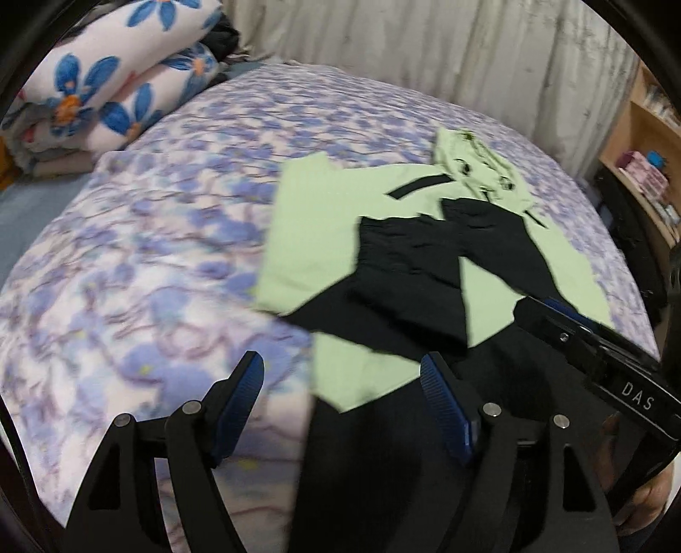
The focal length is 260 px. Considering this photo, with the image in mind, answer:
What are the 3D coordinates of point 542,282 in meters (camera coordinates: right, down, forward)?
(0.287, -0.009, 0.290)

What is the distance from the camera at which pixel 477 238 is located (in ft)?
1.020

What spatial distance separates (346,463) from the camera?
0.139m

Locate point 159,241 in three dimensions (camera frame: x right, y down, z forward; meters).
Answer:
(-0.189, -0.050, 0.226)

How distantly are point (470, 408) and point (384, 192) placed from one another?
309mm

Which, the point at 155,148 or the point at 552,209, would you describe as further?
the point at 552,209

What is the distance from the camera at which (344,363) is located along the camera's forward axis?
183mm

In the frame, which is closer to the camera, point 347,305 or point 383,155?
point 347,305

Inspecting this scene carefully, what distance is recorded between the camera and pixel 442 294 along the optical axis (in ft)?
0.654

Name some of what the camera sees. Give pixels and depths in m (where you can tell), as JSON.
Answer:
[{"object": "purple floral sheet", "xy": [141, 264], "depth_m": 0.206}, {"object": "curtain", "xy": [425, 55]}, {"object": "wooden bookshelf", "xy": [647, 149]}]

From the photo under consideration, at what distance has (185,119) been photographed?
0.408 meters

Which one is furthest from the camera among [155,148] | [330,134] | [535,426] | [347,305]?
[330,134]

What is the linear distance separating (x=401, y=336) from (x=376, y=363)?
0.093 ft

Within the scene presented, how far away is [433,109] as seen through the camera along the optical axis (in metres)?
0.711

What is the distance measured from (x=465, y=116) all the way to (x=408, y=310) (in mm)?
1044

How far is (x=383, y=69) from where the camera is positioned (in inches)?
36.93

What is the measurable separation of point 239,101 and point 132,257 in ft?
1.651

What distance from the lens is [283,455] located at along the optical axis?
145 millimetres
